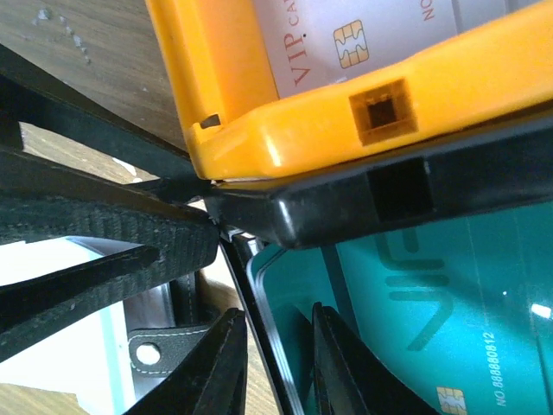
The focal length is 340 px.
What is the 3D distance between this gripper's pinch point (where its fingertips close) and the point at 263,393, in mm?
82

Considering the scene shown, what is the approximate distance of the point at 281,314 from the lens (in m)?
0.088

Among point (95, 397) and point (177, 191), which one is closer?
point (177, 191)

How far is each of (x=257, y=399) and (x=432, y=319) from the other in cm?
9.8

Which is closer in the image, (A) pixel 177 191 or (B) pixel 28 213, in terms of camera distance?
(B) pixel 28 213

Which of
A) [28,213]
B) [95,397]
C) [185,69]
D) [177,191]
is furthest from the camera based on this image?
[95,397]

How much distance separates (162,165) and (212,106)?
34mm

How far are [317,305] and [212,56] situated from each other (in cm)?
6.9

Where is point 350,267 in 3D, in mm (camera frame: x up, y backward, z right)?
(-19, -110, 24)

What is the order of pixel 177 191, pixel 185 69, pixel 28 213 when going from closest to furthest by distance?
pixel 28 213
pixel 185 69
pixel 177 191

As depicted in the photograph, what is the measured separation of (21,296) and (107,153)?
0.146 feet

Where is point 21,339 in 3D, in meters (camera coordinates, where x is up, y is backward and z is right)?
(-0.031, -0.079, -0.061)

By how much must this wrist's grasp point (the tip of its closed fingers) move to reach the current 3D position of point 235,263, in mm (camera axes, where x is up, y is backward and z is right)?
(16, -8, -13)

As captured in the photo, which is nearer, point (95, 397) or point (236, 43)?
point (236, 43)

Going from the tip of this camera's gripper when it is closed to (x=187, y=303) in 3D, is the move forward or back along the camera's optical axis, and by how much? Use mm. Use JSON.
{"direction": "forward", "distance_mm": 54}

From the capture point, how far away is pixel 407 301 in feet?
0.346

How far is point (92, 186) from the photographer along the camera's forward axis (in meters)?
0.071

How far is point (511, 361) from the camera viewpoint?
0.098 meters

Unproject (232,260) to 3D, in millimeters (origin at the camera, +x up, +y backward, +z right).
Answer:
(-16, -103, -14)

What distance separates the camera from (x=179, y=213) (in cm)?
8.3

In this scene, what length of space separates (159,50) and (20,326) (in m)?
0.105

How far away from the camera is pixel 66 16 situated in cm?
14.0

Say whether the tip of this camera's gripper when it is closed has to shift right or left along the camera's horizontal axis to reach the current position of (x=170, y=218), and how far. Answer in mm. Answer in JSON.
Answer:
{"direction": "left", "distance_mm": 26}

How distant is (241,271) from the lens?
0.104 metres

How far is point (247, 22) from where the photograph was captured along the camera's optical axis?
0.101m

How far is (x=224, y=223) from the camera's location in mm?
84
